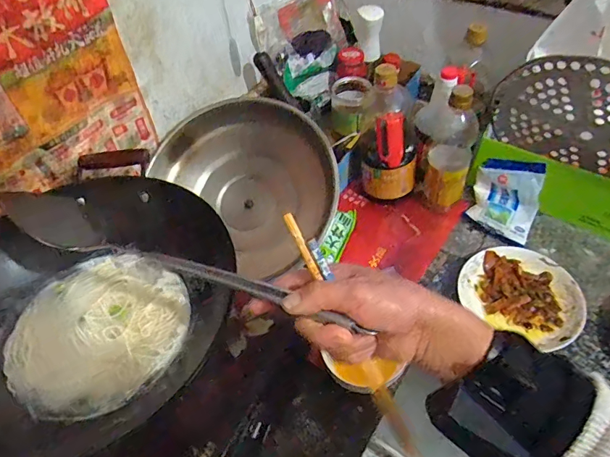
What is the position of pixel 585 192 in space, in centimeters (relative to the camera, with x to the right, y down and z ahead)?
(53.2, -6.9, 81.9)

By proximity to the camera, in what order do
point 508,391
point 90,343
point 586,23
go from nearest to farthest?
point 508,391 < point 90,343 < point 586,23

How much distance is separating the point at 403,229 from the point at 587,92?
14.04 inches

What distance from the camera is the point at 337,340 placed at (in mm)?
326

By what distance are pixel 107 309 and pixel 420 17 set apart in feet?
2.92

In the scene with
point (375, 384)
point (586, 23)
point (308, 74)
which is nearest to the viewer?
point (375, 384)

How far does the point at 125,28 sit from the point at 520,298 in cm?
72.1

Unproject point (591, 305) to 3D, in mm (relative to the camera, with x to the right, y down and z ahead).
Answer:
(449, 120, 677)

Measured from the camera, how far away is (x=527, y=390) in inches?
12.28

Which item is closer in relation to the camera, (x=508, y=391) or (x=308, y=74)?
(x=508, y=391)

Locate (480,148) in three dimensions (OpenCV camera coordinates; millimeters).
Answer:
(322, -147, 794)

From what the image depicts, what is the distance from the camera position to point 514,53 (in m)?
0.98

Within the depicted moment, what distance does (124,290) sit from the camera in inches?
23.18

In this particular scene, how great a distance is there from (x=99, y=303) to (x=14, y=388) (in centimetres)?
12.7

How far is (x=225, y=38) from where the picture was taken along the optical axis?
2.747 feet

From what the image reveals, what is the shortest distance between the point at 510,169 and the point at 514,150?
4.5 centimetres

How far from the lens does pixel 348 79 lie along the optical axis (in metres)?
0.93

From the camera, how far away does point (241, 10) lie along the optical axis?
84.1 cm

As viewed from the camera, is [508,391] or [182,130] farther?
[182,130]

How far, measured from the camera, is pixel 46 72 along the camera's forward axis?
1.886 ft

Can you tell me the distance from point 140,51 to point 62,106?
0.15 meters

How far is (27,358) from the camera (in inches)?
21.08

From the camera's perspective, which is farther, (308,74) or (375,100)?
(308,74)
